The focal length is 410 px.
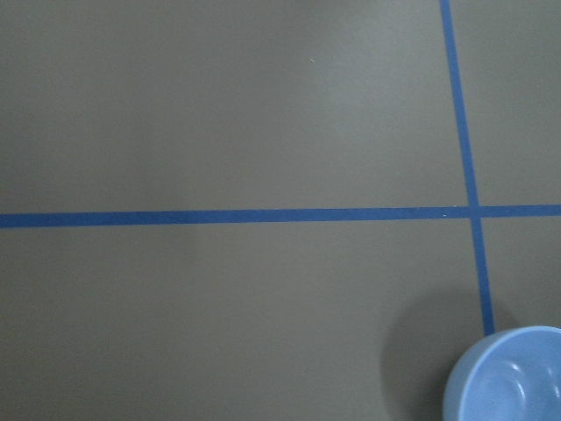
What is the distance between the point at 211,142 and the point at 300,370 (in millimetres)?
188

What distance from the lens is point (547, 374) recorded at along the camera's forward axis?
31.6 centimetres

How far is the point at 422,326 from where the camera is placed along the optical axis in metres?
0.329

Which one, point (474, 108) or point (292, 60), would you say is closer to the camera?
point (292, 60)

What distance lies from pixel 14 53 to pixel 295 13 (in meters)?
0.223

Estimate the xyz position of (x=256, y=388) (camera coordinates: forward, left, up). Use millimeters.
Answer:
(301, 18, -131)

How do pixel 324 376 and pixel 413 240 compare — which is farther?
pixel 413 240

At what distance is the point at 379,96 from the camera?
1.149 ft

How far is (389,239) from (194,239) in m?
0.157

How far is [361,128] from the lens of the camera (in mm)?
343

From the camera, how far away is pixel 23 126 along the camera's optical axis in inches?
11.76

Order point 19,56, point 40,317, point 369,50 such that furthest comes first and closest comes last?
point 369,50 > point 19,56 > point 40,317

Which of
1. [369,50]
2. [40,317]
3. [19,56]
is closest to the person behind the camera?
[40,317]

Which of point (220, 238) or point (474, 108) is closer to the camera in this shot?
point (220, 238)

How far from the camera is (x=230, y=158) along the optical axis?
1.054ft

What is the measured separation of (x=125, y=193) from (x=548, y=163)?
36.6cm

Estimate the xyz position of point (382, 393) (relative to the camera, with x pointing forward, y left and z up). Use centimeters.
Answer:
(31.6, -7.9, -14.1)

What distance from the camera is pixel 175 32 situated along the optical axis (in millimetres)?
327

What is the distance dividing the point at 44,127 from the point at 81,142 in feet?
0.093

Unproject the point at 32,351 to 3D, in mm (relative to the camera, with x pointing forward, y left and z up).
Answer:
(281, 171, -96)

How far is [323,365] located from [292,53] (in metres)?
0.254

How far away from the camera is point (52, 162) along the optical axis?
299 mm

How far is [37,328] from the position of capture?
28.3cm
